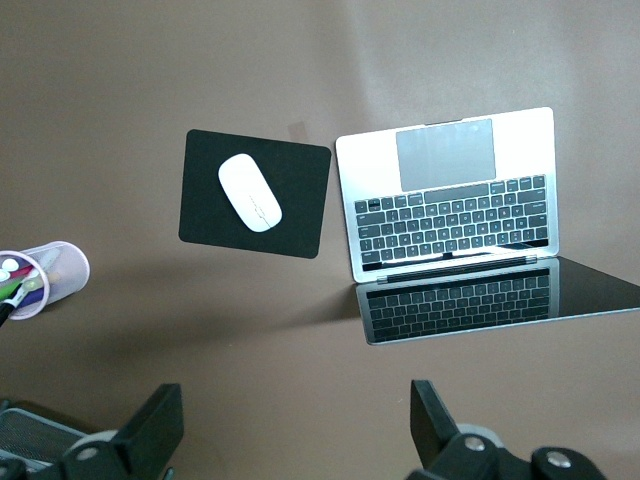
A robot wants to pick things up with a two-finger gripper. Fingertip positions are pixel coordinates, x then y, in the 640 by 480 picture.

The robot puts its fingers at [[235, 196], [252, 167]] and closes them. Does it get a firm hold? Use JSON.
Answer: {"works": false, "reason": "too_narrow"}

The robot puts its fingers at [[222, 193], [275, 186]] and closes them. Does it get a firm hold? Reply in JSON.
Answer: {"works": true}

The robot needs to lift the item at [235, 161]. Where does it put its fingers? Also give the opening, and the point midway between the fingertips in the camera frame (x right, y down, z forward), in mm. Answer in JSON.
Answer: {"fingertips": [[228, 207], [274, 181]], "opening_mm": 76, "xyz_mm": [-101, -71, 549]}

